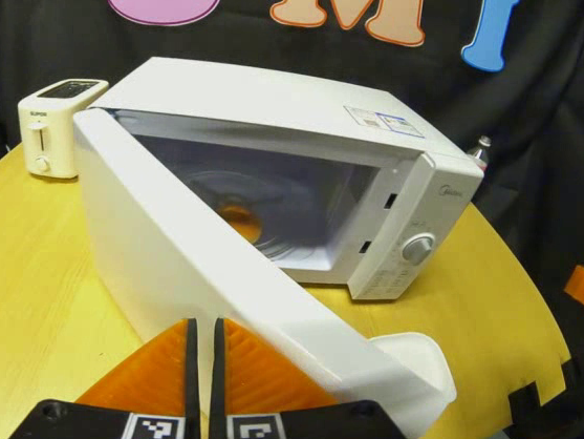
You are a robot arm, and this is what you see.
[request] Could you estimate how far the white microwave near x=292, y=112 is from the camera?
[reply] ~31.6cm
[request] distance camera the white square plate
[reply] ~39.3cm
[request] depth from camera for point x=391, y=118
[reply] ~38.2cm
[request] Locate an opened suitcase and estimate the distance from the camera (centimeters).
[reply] There isn't an opened suitcase in this view.
